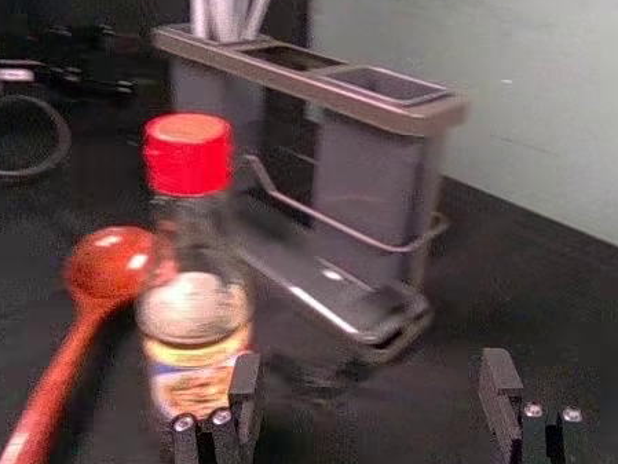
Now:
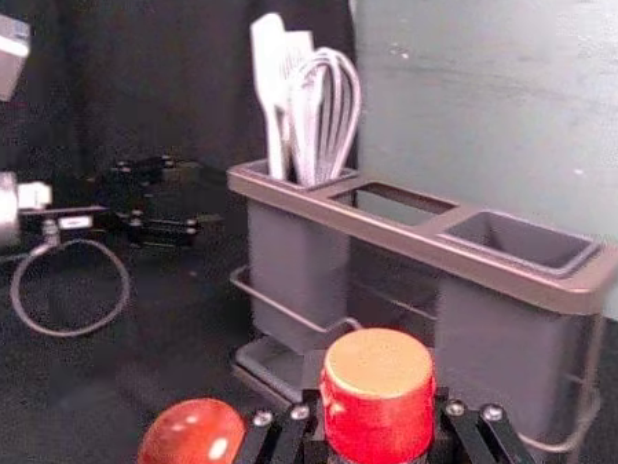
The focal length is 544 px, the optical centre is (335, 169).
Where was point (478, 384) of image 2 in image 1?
[348, 207]
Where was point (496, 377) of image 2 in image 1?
[359, 197]
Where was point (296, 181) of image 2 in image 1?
[214, 39]
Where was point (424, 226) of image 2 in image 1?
[310, 72]
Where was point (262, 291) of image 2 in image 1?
hidden
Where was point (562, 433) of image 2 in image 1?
[409, 244]
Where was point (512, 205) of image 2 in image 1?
hidden
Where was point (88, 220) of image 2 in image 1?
[27, 74]
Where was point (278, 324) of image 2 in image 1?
hidden
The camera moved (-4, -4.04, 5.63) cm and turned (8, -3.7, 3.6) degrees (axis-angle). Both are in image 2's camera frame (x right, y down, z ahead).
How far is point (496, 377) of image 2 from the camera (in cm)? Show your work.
Match in image 1: (359, 197)
Lens distortion: small
Without the rotation = (359, 197) rotated by (-8, 3.7, -3.6) degrees = (399, 272)
Parallax in y = 272 - 377 = -105 px
Pixels from centre = 272 - 169 = 103 px
Depth = (focal length * move down - pixels from centre * move ahead) / parallax = (544 * (-4.04) - 103 * 5.63) / (-105) = (-2197.76 - 579.89) / (-105) = -2777.65 / (-105) = 26.5 cm
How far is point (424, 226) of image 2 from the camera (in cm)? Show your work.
Match in image 1: (310, 72)
Lens distortion: small
Without the rotation = (310, 72) rotated by (-8, 3.7, -3.6) degrees = (342, 150)
Parallax in x = 342 - 424 = -82 px
Pixels from centre = 342 - 335 = 7 px
Depth = (focal length * move right - pixels from centre * move ahead) / parallax = (544 * (-4) - 7 * 5.63) / (-82) = (-2176 - 39.41) / (-82) = -2215.41 / (-82) = 27.0 cm
